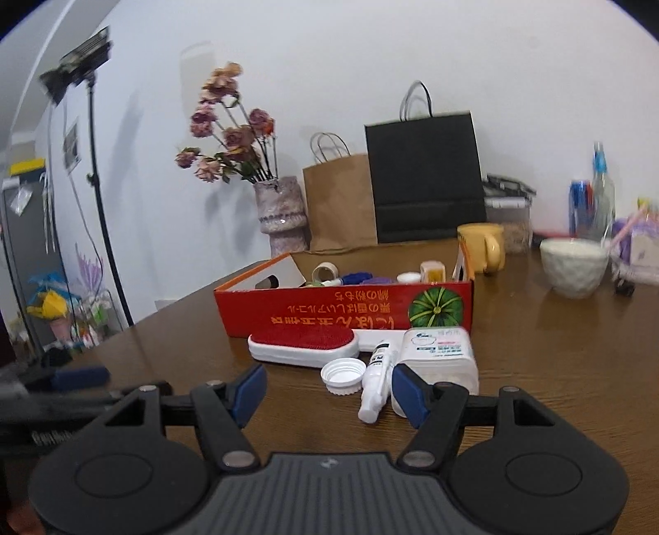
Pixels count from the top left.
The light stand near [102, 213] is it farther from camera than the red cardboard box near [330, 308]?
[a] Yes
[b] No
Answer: a
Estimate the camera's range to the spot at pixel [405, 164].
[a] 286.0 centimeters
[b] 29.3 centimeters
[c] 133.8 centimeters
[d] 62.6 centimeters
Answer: d
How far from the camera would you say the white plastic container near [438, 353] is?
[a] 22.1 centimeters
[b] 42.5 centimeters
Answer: a
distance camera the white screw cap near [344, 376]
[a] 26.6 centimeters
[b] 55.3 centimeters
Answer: a
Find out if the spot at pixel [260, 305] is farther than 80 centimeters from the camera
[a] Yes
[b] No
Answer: b
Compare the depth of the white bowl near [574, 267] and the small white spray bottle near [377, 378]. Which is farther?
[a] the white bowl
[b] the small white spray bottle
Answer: a
